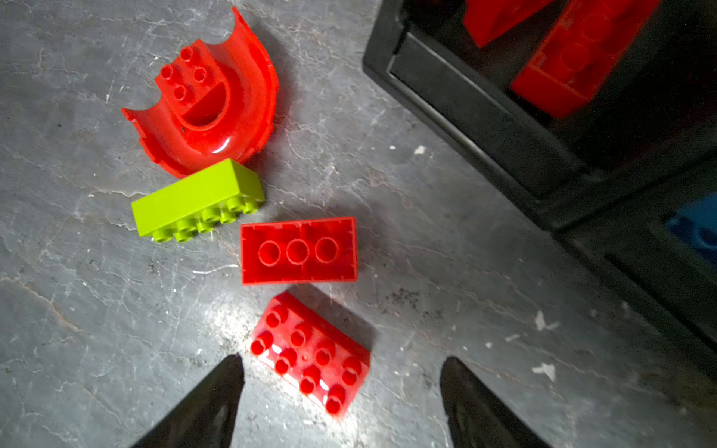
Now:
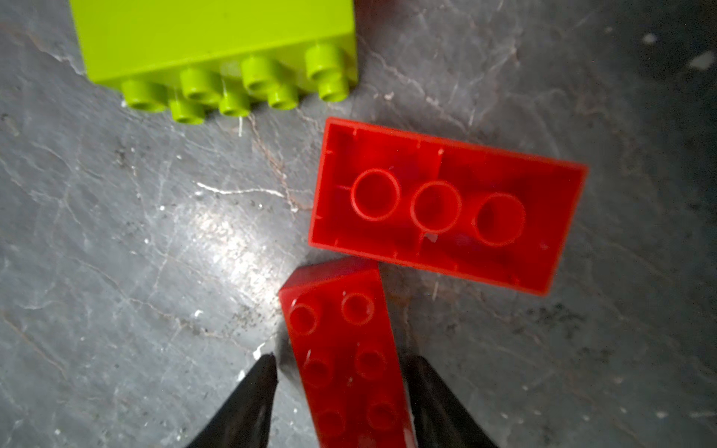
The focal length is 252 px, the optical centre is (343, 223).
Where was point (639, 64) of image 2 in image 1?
[391, 159]
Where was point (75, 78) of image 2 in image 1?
[128, 233]
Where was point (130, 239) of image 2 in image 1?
[158, 313]
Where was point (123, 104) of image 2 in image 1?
[152, 240]
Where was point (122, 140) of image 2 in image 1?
[152, 258]
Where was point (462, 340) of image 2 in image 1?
[355, 326]
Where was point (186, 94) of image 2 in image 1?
[179, 230]
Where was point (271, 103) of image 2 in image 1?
[222, 222]
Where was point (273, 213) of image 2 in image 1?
[234, 277]
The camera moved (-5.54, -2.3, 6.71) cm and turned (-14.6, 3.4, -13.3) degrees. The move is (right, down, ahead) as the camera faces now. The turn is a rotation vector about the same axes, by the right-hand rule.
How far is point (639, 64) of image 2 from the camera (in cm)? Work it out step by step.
In image 1: (391, 159)
Lens distortion: small, but non-square pixels can throw off triangulation
Depth by eye ≈ 7.5 cm
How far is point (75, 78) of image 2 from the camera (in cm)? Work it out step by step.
In image 1: (128, 233)
Lens distortion: small, but non-square pixels can throw off triangulation
Depth by eye ≈ 9.2 cm
